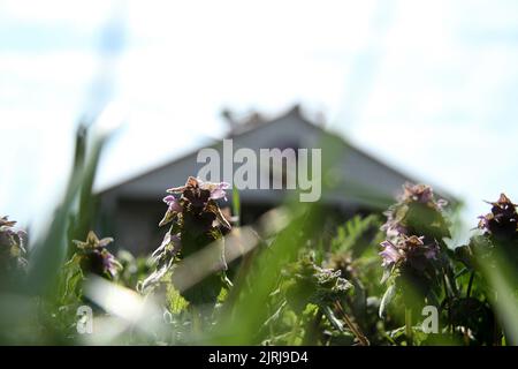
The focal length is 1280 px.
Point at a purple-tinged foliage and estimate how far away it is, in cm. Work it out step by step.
Location: (97, 256)
Opposite edges: (82, 241), (114, 276)
Apparent size = √((114 − 82)² + (276 − 241)²) = 47 px
Physical size ≈ 2.9 cm
Distance from the camera = focal length × physical size / apparent size = 1280 × 2.9 / 47 = 79.0 cm
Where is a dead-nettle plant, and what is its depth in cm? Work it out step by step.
Location: (416, 253)
Opposite edges: (409, 339), (418, 185)
Apparent size = √((418 − 409)² + (339 − 185)²) = 154 px
Physical size ≈ 8.8 cm
Distance from the camera = focal length × physical size / apparent size = 1280 × 8.8 / 154 = 73.1 cm
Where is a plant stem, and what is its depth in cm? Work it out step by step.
Location: (352, 326)
Opposite edges: (335, 302), (366, 345)
Apparent size = √((366 − 335)² + (345 − 302)²) = 53 px
Physical size ≈ 2.9 cm
Distance from the camera = focal length × physical size / apparent size = 1280 × 2.9 / 53 = 70.0 cm
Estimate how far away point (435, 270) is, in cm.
72.5
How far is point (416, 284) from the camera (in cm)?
71.4
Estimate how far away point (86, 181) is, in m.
0.492
